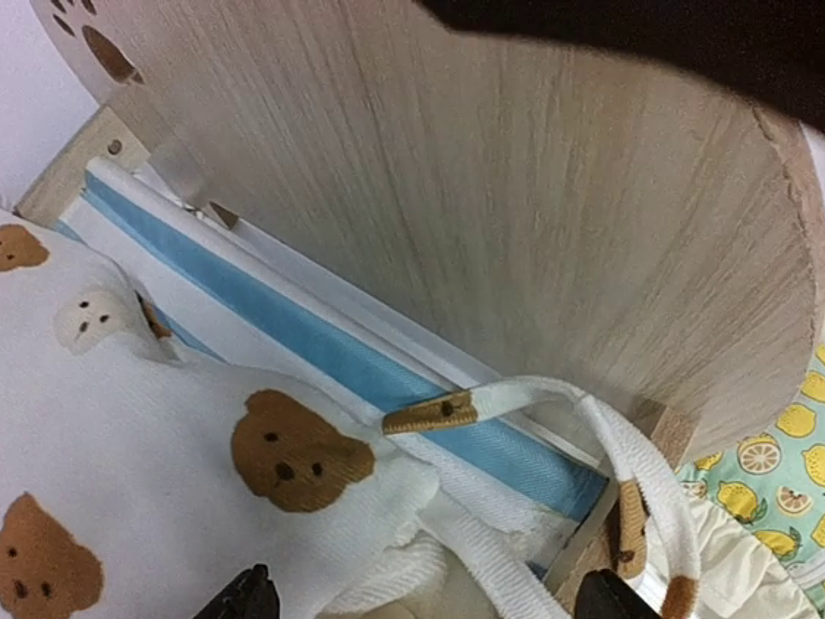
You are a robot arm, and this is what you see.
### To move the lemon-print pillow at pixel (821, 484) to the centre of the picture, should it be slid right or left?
left

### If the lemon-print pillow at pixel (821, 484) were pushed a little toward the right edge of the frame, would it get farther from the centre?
yes

